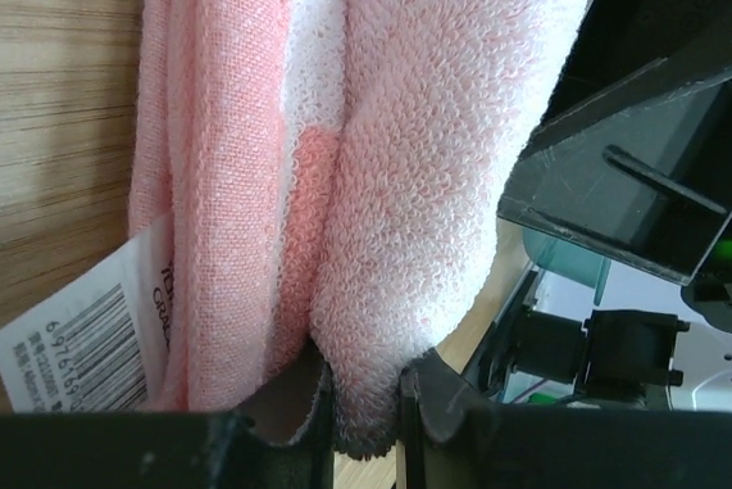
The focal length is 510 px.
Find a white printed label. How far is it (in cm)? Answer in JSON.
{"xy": [86, 351], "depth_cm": 8.6}
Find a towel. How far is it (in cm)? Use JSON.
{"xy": [342, 107], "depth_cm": 10.8}
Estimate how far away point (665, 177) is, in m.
0.14
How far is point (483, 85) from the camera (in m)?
0.10
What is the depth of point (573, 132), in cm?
11.8
